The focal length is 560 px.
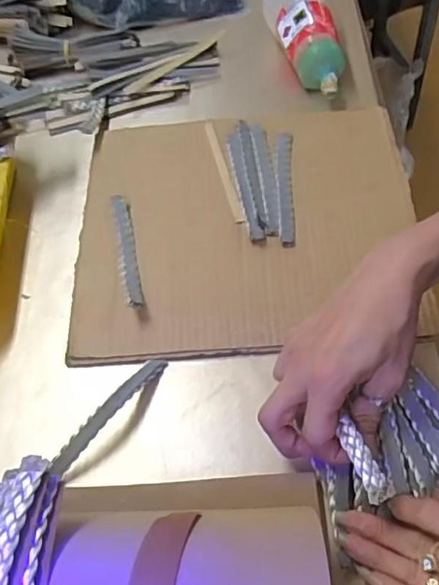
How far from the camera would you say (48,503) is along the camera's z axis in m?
0.25

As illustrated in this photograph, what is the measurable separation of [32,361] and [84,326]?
4.7 cm

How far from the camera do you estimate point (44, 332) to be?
0.44 m

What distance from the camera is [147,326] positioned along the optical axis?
43.1cm

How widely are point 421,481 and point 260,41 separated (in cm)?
50.4

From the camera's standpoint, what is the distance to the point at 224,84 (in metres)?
0.60

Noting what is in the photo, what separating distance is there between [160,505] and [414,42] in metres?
1.44

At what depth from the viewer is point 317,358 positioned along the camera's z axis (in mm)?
327

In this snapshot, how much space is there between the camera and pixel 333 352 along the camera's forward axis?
1.064 feet

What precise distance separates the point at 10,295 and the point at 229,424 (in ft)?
0.73

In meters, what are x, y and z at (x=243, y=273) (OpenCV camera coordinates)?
(0.020, -0.012, 0.458)

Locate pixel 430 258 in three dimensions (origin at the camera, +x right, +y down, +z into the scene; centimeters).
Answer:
(12.6, -1.8, 33.5)

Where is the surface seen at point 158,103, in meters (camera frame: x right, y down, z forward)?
(-0.062, -0.186, 0.596)

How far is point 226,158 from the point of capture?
0.53m

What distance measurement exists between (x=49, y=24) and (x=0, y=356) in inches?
16.85

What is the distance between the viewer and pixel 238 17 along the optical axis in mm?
669

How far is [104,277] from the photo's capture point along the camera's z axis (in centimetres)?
46.5

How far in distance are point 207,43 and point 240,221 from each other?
0.26 meters
